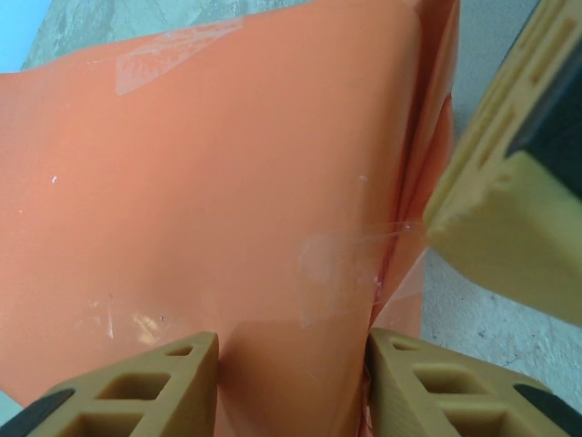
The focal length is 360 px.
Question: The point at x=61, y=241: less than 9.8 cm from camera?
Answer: No.

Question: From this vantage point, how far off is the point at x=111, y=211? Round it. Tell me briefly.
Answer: Around 12 cm.

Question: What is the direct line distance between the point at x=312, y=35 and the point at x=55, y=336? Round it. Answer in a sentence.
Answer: My estimate is 13 cm.

